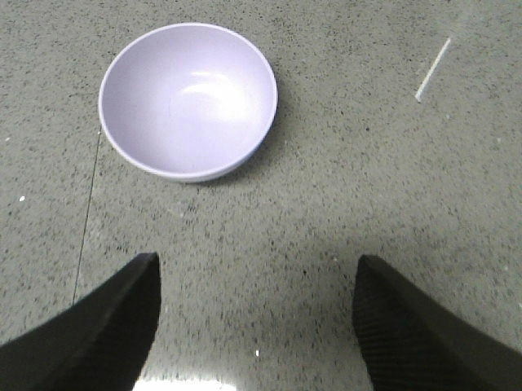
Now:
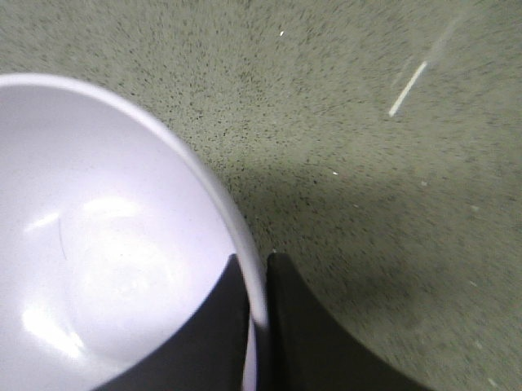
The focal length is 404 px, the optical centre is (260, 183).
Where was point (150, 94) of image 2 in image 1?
hidden
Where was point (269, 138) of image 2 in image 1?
[299, 73]
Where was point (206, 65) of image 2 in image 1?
[243, 12]
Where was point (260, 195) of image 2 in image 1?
[289, 123]
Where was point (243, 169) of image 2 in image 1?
hidden
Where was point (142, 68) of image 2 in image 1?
[184, 13]
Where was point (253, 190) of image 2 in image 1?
[283, 118]
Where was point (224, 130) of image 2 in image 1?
hidden
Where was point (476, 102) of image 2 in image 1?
[499, 45]
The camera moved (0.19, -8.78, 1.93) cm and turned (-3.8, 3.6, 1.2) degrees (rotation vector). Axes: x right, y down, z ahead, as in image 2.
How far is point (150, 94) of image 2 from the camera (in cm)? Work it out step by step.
Same point in image 1: hidden, so can't triangulate
Depth ≈ 35.8 cm
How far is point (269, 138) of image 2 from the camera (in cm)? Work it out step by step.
Same point in image 1: (299, 73)
Lens distortion: small
Corrected for the turn = (299, 73) rotated by (3.8, -3.6, -1.2) degrees = (271, 44)
Parallax in y = 44 - 138 = -94 px
Pixels from centre = 44 - 183 = -139 px
Depth = (focal length * move down - pixels from centre * move ahead) / parallax = (404 * (-8.78) - (-139) * 1.93) / (-94) = (-3547.12 - (-268.27)) / (-94) = -3278.85 / (-94) = 34.9 cm
